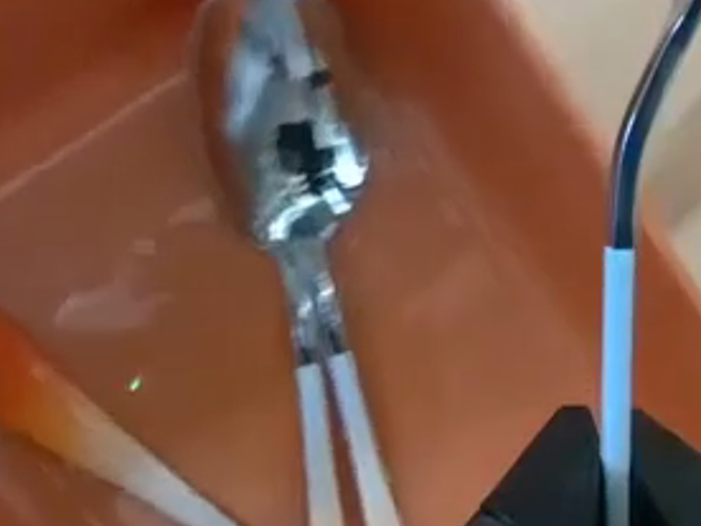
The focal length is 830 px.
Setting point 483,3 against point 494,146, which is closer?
point 483,3

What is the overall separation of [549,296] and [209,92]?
0.090m

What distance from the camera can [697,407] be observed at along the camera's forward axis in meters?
0.162

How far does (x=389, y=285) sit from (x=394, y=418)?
3.1cm

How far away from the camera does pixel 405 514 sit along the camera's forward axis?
195mm

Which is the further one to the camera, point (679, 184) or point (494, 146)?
point (679, 184)

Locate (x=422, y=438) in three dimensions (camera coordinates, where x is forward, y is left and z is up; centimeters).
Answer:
(19.6, -1.8, -4.2)

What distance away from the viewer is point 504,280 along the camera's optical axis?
0.200m

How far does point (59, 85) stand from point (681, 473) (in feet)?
0.489

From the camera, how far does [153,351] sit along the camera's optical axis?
7.33 inches

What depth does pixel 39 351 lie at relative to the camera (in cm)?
17.9

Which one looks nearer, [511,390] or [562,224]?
[562,224]

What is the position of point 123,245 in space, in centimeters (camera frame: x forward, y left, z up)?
(18.6, 4.6, 0.3)

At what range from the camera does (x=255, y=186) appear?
17.4 cm

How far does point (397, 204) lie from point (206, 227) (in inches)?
1.67

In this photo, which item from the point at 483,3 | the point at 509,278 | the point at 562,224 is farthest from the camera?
the point at 509,278

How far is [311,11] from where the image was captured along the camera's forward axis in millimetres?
169

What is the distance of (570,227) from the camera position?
0.177m

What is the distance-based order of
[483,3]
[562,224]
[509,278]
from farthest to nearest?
[509,278], [562,224], [483,3]

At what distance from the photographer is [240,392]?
189mm

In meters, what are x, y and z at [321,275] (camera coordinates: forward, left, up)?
(0.186, 0.005, -0.003)

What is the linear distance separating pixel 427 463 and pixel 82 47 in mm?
115

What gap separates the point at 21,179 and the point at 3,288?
0.073ft
